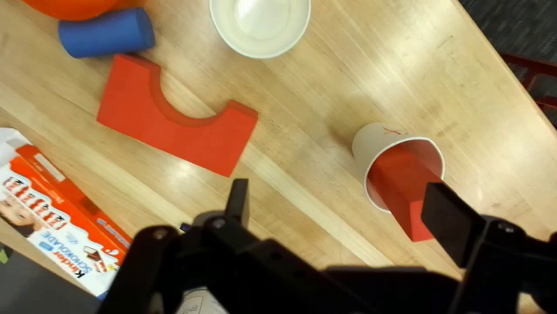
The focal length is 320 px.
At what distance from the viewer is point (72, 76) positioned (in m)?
0.35

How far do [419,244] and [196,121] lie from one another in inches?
13.54

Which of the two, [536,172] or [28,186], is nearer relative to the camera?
[28,186]

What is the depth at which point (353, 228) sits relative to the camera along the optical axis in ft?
1.42

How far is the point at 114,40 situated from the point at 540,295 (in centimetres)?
34.6

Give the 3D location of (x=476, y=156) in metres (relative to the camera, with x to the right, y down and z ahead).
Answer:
(0.246, 0.000, 0.398)

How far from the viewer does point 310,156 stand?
0.39m

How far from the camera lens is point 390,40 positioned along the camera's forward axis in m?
0.34

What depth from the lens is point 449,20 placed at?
338 millimetres

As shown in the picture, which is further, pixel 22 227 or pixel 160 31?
pixel 22 227

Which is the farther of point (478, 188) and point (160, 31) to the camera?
point (478, 188)

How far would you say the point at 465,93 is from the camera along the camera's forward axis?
1.205ft

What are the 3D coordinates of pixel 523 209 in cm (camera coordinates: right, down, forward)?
(33.0, 7.0, 43.1)

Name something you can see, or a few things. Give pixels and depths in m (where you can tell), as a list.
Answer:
- paper cup [371,146]: 0.323 m
- red block [404,185]: 0.257 m
- tin [202,302]

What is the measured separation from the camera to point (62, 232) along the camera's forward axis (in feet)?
1.29

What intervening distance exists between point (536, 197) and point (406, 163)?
272 millimetres

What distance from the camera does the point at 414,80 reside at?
1.182 feet

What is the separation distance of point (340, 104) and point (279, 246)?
296mm
